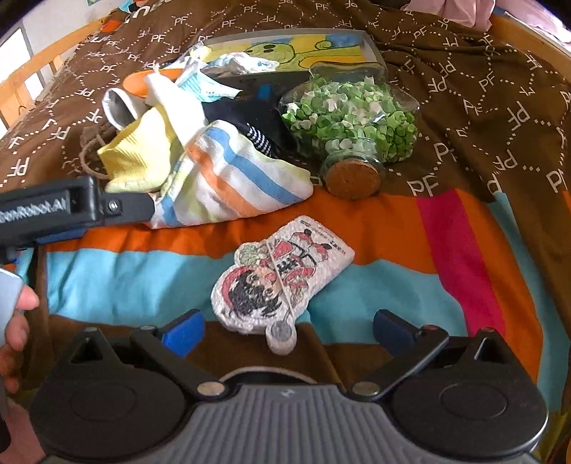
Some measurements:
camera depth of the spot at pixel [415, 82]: 30 cm
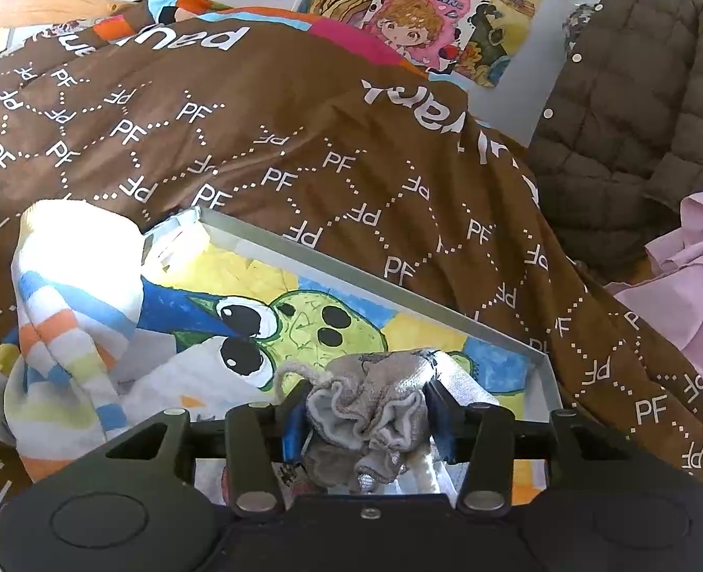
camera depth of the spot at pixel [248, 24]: 46 cm
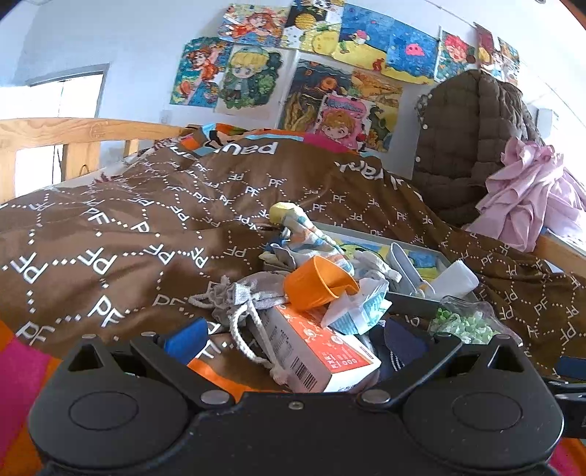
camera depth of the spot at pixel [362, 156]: 82 cm
